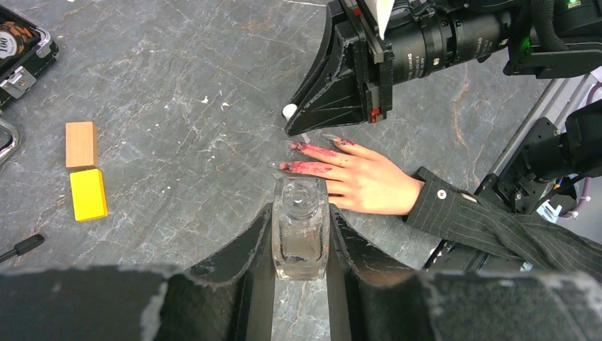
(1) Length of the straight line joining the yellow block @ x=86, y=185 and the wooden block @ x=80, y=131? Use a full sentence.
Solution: The segment joining the yellow block @ x=86, y=185 and the wooden block @ x=80, y=131 has a length of 6.0 cm.
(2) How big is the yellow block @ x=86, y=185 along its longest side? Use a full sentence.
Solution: At full length, the yellow block @ x=86, y=185 measures close to 5.0 cm.
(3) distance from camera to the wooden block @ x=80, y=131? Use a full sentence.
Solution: Looking through the camera, the wooden block @ x=80, y=131 is about 32.3 cm away.
